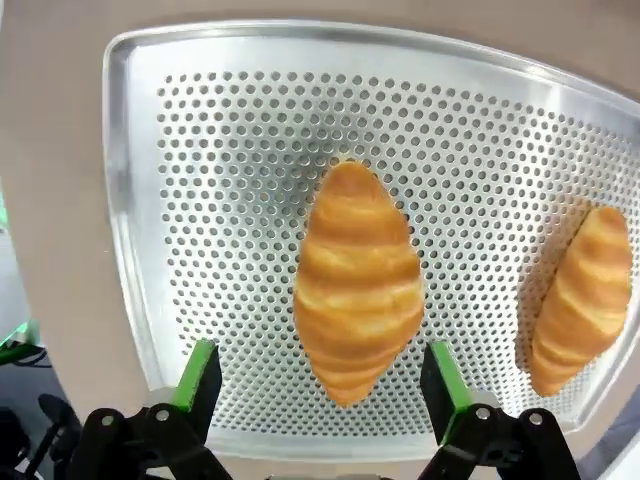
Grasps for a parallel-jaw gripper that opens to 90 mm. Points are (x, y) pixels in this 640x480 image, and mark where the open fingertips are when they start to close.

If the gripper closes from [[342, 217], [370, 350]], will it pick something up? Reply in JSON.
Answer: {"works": false, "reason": "too_narrow"}

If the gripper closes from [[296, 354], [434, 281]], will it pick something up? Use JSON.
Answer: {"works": true}

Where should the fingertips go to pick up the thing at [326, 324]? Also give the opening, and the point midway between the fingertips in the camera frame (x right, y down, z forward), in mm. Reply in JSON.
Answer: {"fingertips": [[274, 299], [436, 299]], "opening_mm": 89, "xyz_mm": [20, 28, 193]}

